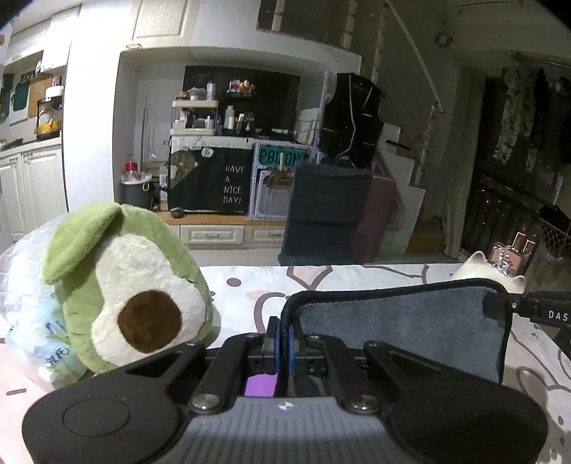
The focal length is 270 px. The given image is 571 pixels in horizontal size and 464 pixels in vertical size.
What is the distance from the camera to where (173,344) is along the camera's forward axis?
0.246 meters

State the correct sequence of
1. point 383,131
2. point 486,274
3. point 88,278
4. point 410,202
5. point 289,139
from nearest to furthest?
point 88,278 < point 486,274 < point 383,131 < point 289,139 < point 410,202

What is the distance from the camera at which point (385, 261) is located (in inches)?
90.58

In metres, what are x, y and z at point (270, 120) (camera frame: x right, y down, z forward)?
(-0.122, -0.943, 2.130)

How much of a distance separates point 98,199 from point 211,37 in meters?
1.365

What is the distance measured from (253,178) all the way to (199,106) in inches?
26.41

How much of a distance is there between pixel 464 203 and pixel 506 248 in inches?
101.15

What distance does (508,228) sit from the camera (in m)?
2.063

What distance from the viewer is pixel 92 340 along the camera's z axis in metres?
0.191

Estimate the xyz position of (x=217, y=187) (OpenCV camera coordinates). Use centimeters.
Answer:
(-50.1, -33.5, 192.9)

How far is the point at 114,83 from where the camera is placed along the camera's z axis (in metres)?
1.316

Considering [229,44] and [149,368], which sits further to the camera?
[229,44]

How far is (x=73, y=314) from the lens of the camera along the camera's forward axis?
193 millimetres

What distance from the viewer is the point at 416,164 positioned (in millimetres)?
2166

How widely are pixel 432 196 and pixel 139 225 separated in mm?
3151

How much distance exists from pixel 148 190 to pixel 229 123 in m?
0.772

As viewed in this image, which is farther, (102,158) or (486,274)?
(102,158)

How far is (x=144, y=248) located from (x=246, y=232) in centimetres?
180.0

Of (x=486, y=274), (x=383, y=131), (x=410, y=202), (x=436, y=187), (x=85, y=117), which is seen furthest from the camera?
(x=436, y=187)

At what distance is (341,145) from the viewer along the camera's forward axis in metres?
1.869

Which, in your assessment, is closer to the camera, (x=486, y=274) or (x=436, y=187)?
(x=486, y=274)

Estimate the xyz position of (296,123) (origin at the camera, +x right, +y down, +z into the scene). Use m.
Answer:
(0.095, -0.944, 2.191)

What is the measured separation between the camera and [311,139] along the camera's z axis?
6.302 ft
